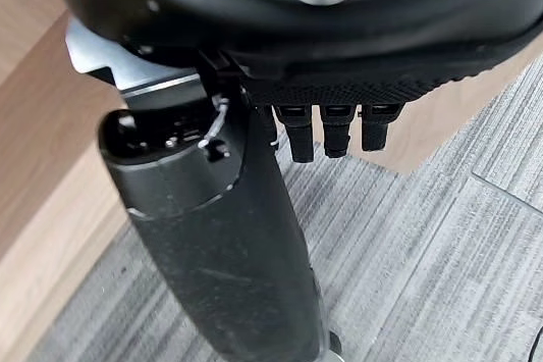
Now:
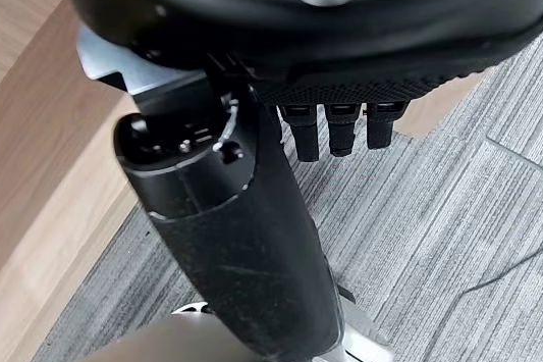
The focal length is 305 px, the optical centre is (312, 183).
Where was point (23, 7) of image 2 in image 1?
[6, 36]
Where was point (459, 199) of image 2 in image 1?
[447, 235]
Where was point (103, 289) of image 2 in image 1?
[71, 329]
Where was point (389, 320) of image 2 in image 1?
out of view
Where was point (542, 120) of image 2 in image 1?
[526, 157]
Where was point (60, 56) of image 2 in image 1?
[41, 85]
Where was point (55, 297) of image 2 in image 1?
[19, 339]
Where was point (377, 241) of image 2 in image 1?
[363, 279]
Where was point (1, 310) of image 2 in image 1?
out of view
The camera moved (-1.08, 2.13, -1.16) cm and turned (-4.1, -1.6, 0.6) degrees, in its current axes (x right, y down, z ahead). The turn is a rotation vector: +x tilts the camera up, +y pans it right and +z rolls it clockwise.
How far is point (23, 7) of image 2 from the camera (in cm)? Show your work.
Match in image 1: (6, 36)
Lens distortion: too large to triangulate
Depth by eye: about 47.9 cm
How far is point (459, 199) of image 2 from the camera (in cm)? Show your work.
Match in image 1: (447, 235)
Lens distortion: small
With the camera's turn undone = (447, 235) rotated by (4.1, 1.6, -0.6) degrees = (456, 212)
Shift in y = 212 - 199 = 13 px
Pixels from centre = 212 - 183 = 29 px
Depth = (focal length * move down - pixels from centre * move ahead) / shift = (305 * 2.13 - 29 * (-1.16)) / 13 = (649.65 - (-33.64)) / 13 = 683.29 / 13 = 52.6 cm
